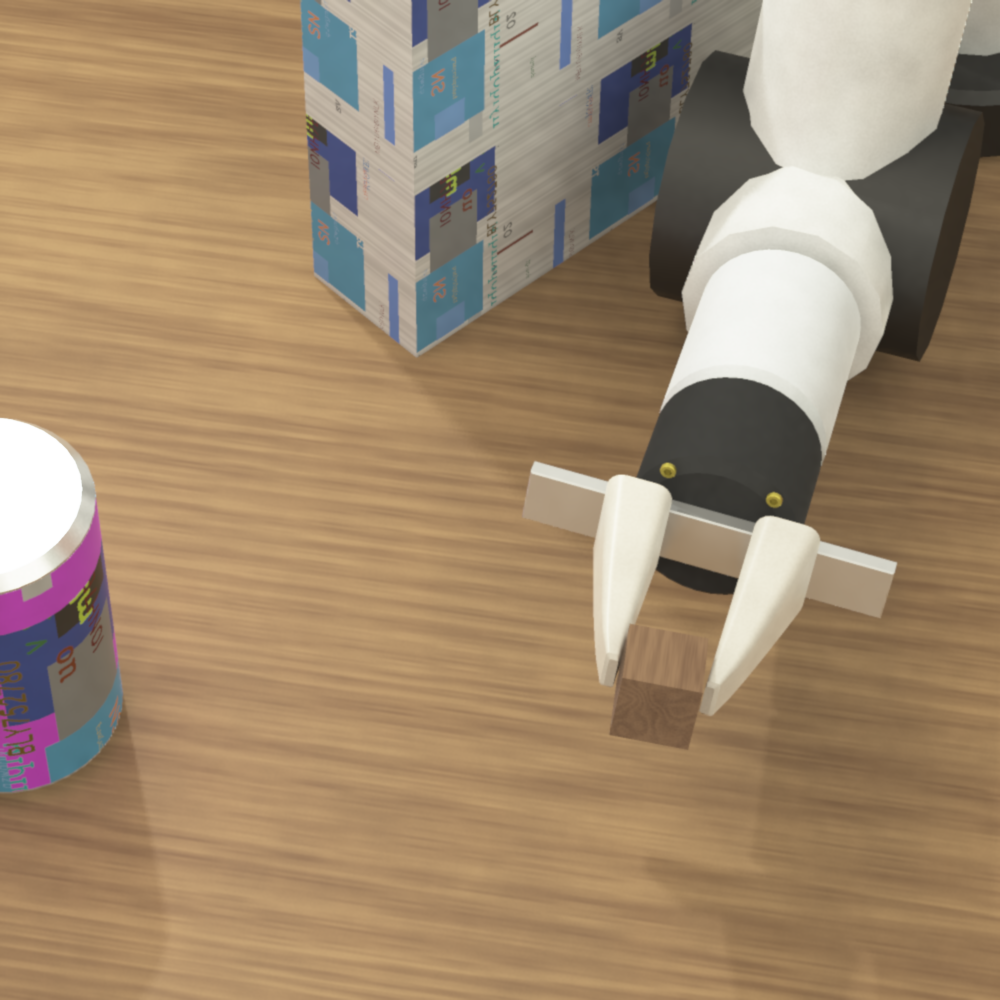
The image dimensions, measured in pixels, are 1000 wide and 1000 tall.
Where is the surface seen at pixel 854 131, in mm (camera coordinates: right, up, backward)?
(122, 126, -1047)

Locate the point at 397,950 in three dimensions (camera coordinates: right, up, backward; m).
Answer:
(-0.032, -0.143, -0.967)

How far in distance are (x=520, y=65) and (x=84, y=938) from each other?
1.116ft

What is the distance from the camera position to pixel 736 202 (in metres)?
1.058

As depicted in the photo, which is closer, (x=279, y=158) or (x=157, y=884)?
(x=157, y=884)

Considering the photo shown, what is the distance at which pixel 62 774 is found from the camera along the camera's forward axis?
1.003 meters

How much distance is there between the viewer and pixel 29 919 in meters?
0.974

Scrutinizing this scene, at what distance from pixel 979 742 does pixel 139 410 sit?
1.078ft

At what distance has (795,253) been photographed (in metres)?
1.032

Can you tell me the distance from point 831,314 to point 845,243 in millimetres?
31

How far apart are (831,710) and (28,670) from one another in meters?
0.271

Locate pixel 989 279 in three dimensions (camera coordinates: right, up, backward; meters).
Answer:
(0.187, 0.084, -1.168)

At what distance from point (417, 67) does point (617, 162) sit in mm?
146

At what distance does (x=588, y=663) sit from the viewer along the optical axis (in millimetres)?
1044

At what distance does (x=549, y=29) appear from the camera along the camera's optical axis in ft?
3.523

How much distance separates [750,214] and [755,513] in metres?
0.140

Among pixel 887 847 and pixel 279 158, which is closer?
pixel 887 847

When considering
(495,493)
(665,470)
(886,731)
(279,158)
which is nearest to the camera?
(665,470)

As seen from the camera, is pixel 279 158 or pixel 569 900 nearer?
pixel 569 900

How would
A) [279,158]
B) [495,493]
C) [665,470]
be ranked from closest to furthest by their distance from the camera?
[665,470] < [495,493] < [279,158]

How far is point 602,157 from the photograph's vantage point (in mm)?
1147

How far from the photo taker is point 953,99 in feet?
3.894

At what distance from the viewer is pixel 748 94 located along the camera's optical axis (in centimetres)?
107.3
